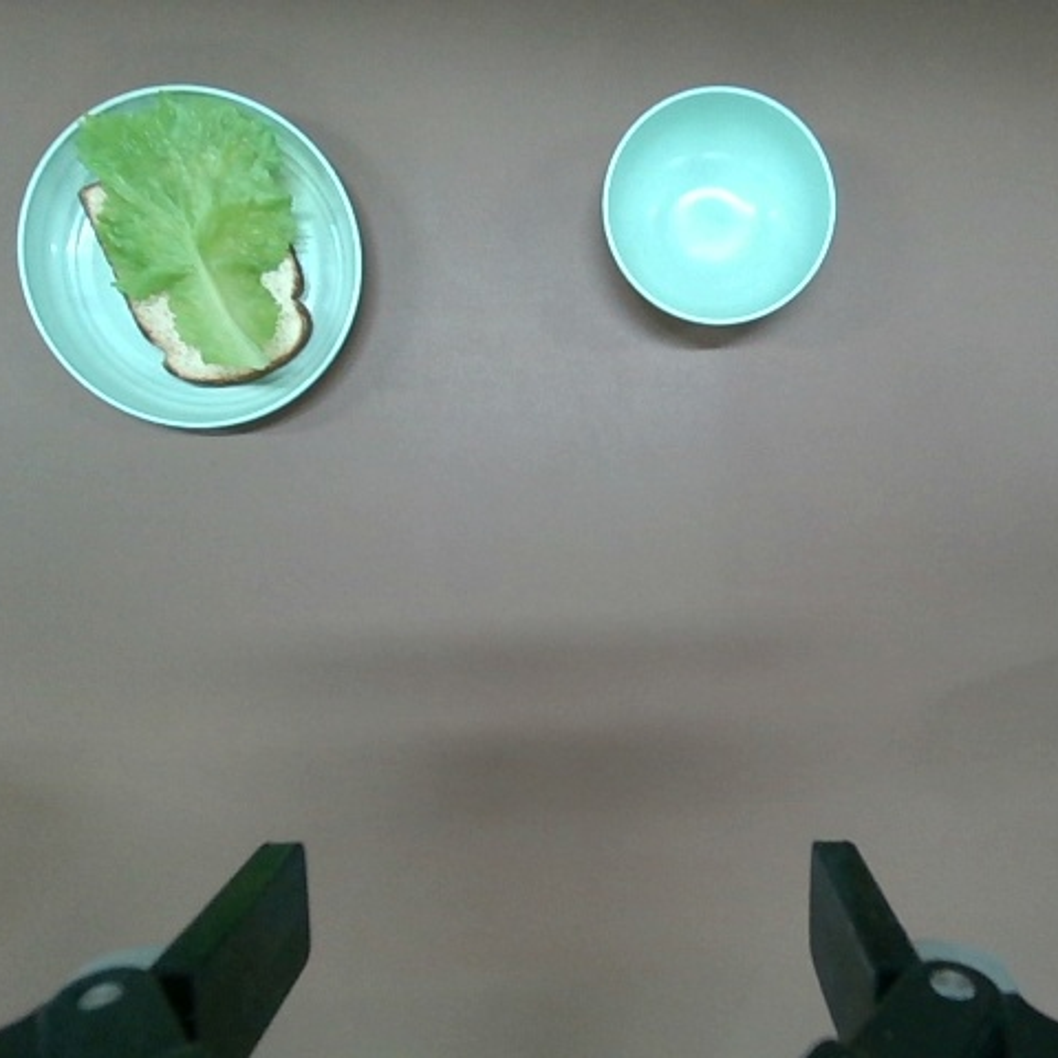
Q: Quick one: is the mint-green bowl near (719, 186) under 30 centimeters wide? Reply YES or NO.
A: YES
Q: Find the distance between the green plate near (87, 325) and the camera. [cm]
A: It's roughly 51.1 centimeters from the lens.
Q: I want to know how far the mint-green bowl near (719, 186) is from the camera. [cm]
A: Estimated at 52.3 centimeters.
